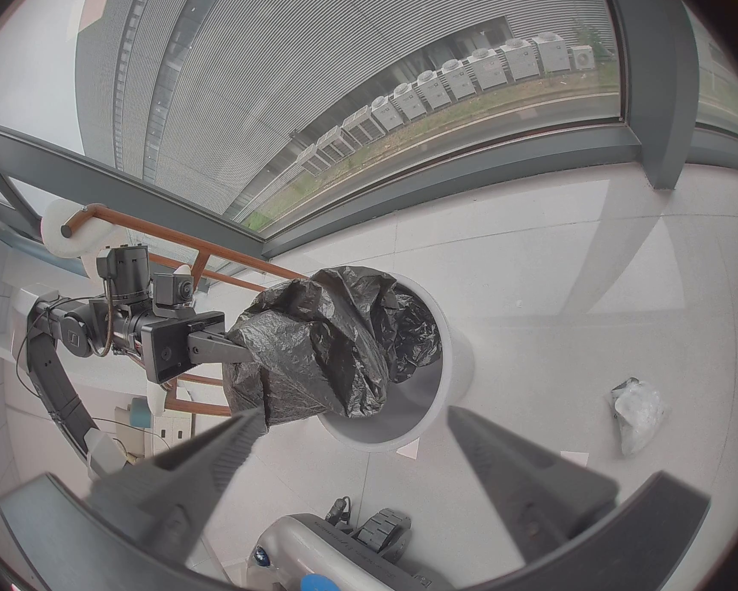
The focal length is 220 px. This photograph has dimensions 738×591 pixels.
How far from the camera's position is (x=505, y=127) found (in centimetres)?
40.6

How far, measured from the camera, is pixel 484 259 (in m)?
0.45

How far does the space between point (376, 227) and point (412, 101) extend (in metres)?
0.36

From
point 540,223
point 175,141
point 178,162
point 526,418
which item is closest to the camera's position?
point 526,418

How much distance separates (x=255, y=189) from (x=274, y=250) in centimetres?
34.8

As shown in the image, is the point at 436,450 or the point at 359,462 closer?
the point at 436,450

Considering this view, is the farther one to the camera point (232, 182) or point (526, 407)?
point (232, 182)

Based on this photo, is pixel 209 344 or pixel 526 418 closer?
pixel 209 344

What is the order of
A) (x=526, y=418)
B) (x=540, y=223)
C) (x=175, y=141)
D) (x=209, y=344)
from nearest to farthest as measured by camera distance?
(x=209, y=344), (x=526, y=418), (x=540, y=223), (x=175, y=141)

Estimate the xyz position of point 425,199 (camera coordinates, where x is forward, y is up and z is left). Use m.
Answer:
(0.579, 0.262, -0.156)

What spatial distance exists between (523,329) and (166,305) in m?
0.53

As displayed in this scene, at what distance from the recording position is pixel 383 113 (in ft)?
1.44

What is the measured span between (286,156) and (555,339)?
802 millimetres

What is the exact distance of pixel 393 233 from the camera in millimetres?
625

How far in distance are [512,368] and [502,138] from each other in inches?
20.27

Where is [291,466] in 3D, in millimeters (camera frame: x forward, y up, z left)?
(598, -574, 254)

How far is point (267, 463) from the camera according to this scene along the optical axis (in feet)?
2.20

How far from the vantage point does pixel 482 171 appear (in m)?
0.45

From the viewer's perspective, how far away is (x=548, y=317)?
340mm

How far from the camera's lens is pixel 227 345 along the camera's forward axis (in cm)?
16.4

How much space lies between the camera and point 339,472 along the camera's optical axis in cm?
49.4

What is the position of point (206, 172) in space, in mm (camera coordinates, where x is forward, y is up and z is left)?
(617, 448, 576)

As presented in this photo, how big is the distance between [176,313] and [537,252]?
22.40 inches
